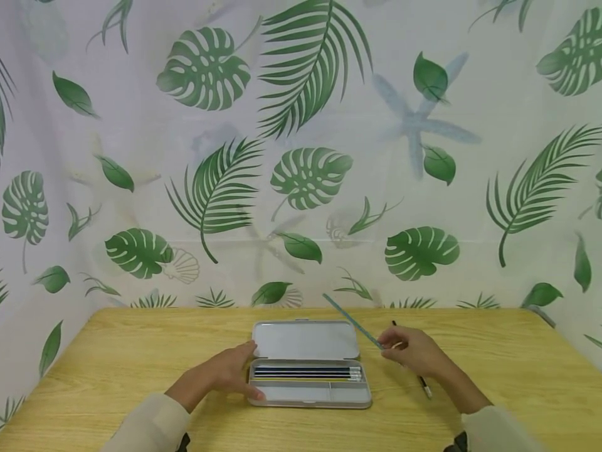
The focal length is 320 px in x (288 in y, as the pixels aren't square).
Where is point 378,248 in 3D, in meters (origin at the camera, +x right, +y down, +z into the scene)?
(0.155, 0.052, 0.691)

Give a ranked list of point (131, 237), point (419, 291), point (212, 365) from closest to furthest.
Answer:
point (212, 365) < point (131, 237) < point (419, 291)

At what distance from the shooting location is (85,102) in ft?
1.660

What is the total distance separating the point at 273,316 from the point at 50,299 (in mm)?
449

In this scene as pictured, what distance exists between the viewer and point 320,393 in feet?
1.790

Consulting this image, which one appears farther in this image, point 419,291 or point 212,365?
point 419,291

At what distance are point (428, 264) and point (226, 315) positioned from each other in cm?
45.3

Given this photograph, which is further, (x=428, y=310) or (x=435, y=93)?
(x=428, y=310)

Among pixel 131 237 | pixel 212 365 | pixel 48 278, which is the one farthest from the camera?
pixel 131 237

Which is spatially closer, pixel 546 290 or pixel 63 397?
pixel 63 397

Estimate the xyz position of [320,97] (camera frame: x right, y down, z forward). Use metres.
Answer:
(0.030, -0.232, 0.541)

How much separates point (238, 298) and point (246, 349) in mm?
203

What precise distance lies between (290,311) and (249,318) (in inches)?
3.81

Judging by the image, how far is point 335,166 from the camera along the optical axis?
0.599 meters

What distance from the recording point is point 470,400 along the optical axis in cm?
44.4

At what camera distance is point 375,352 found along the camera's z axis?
2.043ft

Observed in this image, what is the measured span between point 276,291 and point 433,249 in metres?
0.339

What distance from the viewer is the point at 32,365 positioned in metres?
0.520

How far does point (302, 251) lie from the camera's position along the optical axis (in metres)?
0.684

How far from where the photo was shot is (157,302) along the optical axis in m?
0.739

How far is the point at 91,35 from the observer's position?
0.461m

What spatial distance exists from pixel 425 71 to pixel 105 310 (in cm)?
85.1

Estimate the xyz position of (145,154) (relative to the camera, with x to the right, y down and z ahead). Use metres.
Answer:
(-0.285, -0.146, 0.562)
